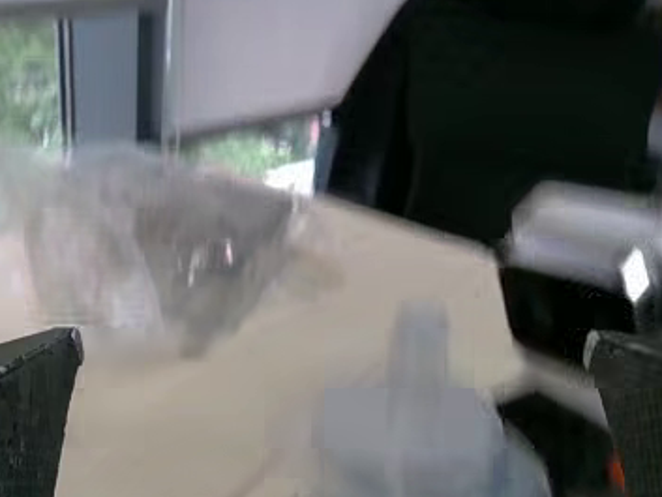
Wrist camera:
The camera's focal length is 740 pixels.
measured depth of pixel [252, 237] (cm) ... 58.3
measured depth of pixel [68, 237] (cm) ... 45.9
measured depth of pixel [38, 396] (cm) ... 8.2
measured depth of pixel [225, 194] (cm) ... 59.2
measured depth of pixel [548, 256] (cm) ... 19.8
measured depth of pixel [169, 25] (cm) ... 109.8
